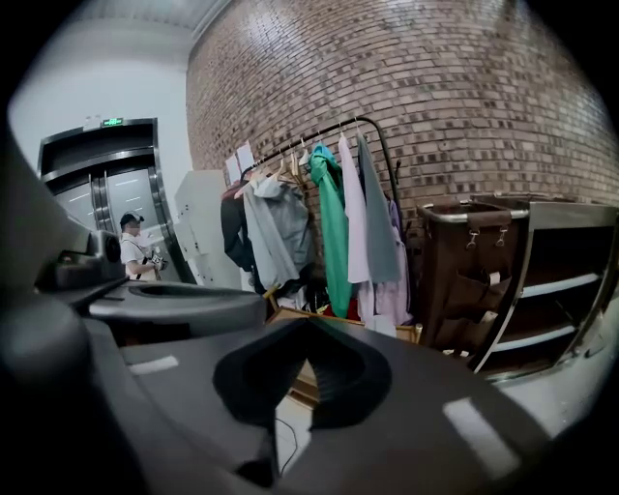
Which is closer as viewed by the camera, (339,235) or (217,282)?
(339,235)

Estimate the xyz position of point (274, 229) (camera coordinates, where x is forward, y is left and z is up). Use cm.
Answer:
(83.4, 20.8, 10.0)

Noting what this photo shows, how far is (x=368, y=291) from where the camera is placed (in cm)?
66.4

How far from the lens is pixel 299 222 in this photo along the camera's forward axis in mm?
993

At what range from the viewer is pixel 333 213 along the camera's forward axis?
53.9cm

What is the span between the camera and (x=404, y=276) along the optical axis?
0.559 meters

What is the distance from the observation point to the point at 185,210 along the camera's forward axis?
4.269ft

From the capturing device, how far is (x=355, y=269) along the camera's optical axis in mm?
530

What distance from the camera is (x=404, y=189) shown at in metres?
0.719

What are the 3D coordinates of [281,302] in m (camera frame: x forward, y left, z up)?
(1.116, 0.223, -0.445)

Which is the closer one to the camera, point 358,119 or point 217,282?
point 358,119

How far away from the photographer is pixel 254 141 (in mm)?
1061

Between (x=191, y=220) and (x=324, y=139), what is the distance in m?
1.470

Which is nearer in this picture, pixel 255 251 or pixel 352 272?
pixel 352 272

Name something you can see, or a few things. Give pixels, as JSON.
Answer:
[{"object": "person", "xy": [136, 254]}]

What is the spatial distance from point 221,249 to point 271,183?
1.011 metres

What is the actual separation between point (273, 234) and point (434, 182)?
971mm

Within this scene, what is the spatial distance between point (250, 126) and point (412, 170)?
132.8 centimetres
